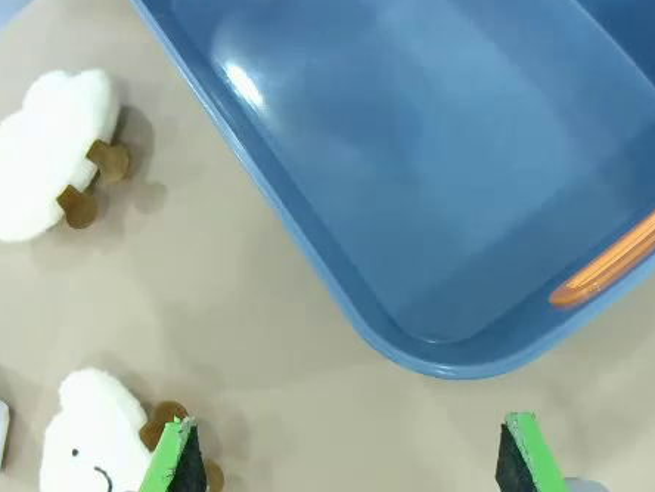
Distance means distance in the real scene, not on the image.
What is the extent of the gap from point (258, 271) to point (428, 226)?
0.083 meters

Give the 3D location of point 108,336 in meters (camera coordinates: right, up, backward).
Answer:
(-0.115, -0.046, -0.263)

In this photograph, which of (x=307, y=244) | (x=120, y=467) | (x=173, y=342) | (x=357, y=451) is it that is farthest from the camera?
(x=173, y=342)

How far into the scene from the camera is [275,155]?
0.843ft

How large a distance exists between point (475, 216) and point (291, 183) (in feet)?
0.277

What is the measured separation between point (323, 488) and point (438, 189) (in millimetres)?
149

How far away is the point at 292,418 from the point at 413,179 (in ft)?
0.410

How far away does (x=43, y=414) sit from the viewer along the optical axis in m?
0.261

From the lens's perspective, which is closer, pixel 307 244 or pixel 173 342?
pixel 307 244

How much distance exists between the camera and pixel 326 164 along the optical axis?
25.3cm

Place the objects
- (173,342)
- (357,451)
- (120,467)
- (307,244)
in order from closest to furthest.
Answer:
(307,244) → (120,467) → (357,451) → (173,342)

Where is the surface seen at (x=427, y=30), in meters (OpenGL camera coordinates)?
(0.050, 0.112, -0.260)

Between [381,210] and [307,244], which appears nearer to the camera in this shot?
[307,244]

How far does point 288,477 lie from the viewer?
9.27 inches

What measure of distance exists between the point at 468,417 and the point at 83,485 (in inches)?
7.09

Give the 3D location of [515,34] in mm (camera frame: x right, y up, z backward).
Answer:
(96, 111, -252)

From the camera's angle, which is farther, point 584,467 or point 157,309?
point 157,309

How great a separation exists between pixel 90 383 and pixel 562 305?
20.5 centimetres

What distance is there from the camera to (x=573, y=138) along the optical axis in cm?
23.7

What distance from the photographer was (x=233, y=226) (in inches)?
10.32

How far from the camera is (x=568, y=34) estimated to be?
0.813 feet

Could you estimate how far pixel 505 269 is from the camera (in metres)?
0.230

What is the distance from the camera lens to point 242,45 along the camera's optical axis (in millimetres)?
273
